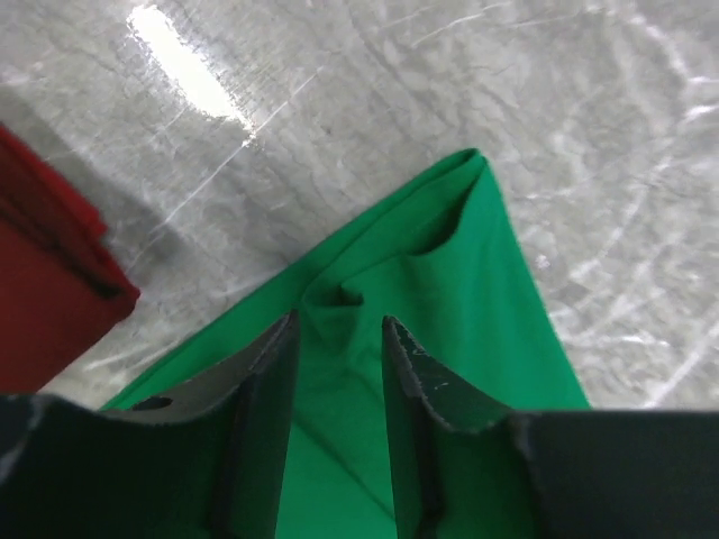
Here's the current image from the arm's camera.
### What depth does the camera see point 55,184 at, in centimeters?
About 14.0 centimetres

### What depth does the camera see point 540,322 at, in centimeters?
About 23.0 centimetres

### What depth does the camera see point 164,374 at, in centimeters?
About 17.4 centimetres

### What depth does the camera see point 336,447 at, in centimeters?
About 20.9 centimetres

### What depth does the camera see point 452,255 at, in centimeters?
About 19.5 centimetres

